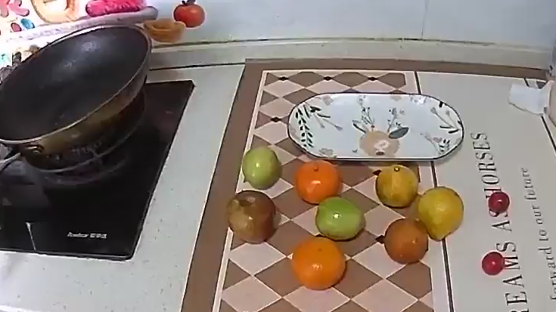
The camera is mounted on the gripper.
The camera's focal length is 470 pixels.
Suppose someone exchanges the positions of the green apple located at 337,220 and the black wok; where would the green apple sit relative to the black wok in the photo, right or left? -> left
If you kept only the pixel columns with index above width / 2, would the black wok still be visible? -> no
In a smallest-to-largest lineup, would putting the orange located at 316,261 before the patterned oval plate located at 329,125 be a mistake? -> no
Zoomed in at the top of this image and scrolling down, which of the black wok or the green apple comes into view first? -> the black wok
